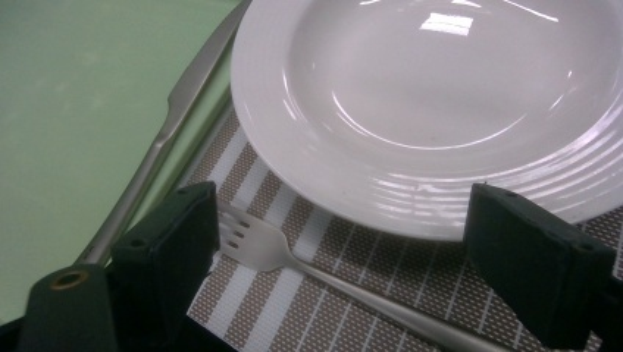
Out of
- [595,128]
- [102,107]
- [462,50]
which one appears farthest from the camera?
[102,107]

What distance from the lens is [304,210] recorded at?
6.54 inches

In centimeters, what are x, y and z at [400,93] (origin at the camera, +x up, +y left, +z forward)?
(4.5, -4.8, 17.3)

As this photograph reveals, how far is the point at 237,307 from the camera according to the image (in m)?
0.153

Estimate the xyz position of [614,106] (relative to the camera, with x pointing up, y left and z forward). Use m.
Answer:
(0.027, -0.117, 0.122)

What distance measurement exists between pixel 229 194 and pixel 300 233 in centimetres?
4.8

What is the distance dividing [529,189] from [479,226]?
51 mm

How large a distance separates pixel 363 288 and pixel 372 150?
64mm

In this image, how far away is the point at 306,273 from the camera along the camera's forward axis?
0.153 metres

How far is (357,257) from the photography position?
15.2cm

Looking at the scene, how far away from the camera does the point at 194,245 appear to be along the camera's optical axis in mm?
80

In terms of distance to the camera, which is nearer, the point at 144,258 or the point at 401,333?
the point at 144,258

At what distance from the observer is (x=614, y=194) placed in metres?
0.110

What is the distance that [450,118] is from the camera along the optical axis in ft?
0.524

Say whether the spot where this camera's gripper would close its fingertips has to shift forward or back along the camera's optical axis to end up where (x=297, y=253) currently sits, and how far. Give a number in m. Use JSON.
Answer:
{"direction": "forward", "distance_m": 0.046}

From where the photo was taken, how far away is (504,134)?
14.6cm

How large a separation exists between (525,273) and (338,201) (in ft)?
0.227

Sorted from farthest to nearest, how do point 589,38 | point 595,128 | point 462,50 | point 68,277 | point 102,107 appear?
point 102,107, point 462,50, point 589,38, point 595,128, point 68,277

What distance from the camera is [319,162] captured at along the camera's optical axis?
0.142 metres

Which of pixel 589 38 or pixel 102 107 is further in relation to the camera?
pixel 102 107

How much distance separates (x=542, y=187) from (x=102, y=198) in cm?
23.2

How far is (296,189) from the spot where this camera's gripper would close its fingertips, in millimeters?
26

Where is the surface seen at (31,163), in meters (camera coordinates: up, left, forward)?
(0.009, 0.197, 0.223)

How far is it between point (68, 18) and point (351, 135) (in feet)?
0.964

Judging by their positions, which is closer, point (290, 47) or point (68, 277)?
point (68, 277)

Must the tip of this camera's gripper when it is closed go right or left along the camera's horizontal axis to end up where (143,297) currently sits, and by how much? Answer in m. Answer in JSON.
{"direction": "left", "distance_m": 0.043}

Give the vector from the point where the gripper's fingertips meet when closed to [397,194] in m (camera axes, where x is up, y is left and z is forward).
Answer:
(-0.001, -0.026, 0.017)
